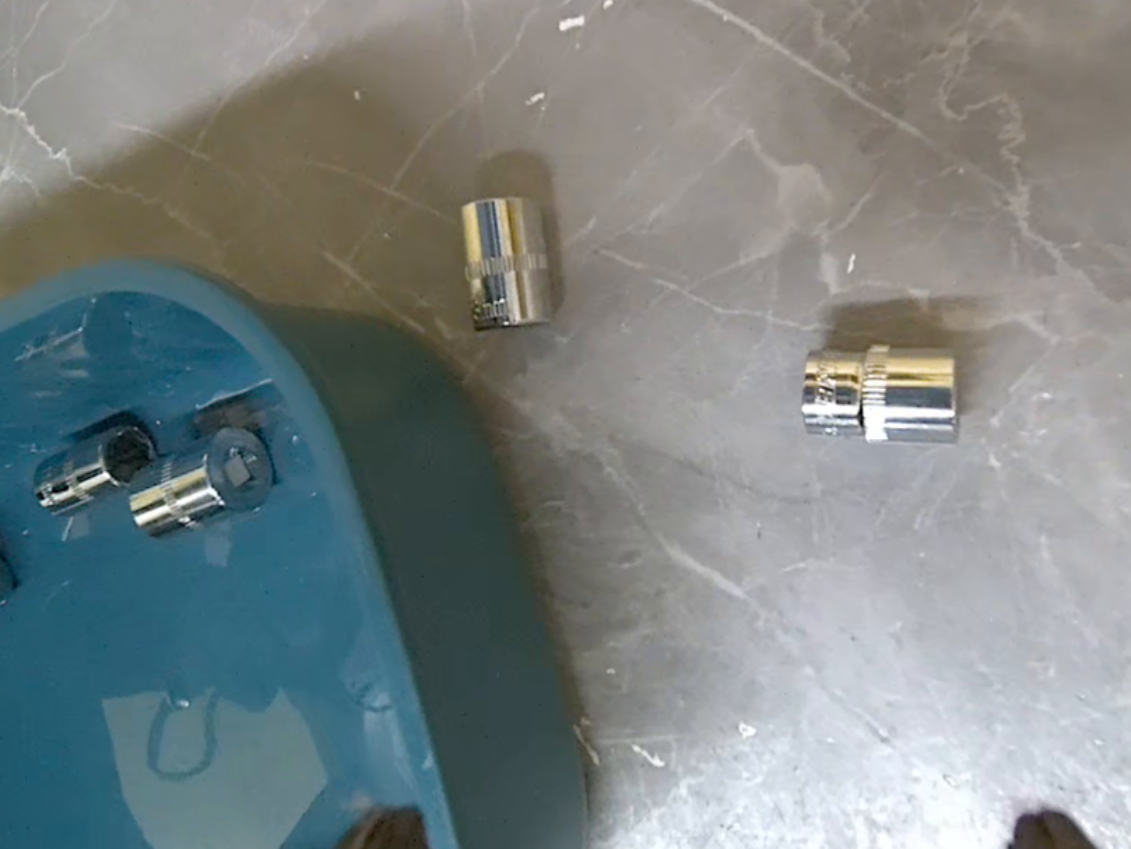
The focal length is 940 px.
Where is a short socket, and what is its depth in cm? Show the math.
Position in the image: (878, 393)
Edge pixels: (803, 393), (954, 393)
Size in pixels = 954 - 803 = 151 px
Actual size ~ 2.8 cm
Depth = focal length * actual size / size in pixels = 940 * 2.8 / 151 = 17.4 cm
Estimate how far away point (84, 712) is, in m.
0.258
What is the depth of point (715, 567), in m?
0.204
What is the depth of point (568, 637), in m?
0.215
